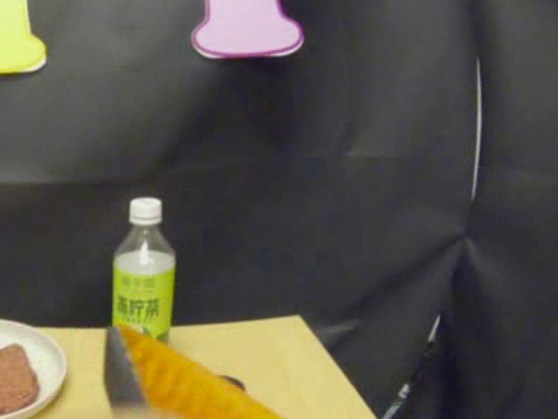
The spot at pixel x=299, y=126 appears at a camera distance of 69 cm.
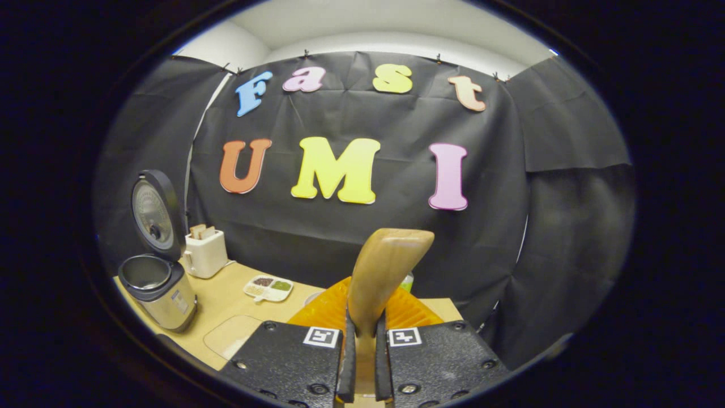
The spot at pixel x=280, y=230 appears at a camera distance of 70 cm.
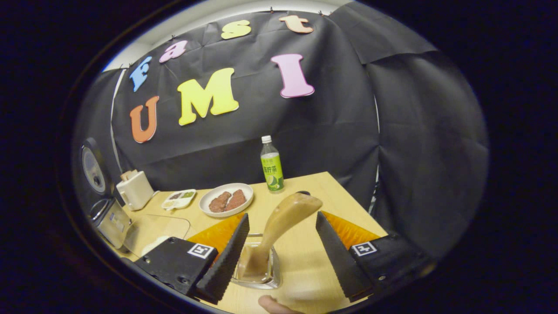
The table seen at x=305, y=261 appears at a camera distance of 18 cm.
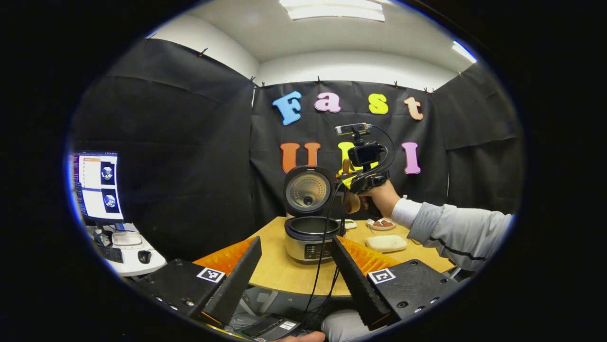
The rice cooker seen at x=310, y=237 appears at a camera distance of 44 cm.
